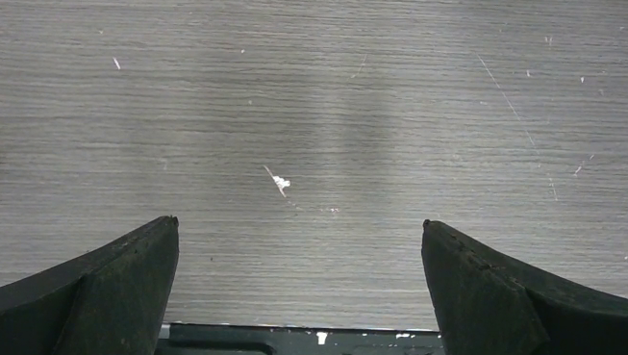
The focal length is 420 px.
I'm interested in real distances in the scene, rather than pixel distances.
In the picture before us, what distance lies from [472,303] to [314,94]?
17.4cm

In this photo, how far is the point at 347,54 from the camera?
0.249 m

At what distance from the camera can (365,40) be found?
248mm

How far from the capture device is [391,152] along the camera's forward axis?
26.1 centimetres

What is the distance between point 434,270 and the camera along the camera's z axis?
135 mm

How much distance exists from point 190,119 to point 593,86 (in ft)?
0.819

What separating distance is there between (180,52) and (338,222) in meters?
0.142

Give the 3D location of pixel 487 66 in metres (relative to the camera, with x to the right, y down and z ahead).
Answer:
(0.105, -0.067, 0.254)

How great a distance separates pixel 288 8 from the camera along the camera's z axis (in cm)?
24.3

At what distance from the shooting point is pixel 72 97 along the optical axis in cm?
24.7

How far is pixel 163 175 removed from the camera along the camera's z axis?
25.8 cm

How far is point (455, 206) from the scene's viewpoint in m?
0.269

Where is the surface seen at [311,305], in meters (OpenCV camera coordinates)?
(-0.002, 0.086, 0.278)

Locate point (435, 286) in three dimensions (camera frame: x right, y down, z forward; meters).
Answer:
(0.039, 0.035, 0.134)

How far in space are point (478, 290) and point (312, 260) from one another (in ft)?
0.584

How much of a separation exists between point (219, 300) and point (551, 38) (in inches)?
10.47

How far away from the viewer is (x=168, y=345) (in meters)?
0.275

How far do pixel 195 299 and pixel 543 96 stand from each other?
25.8 cm

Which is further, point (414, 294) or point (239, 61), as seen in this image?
point (414, 294)

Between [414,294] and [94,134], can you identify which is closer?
[94,134]
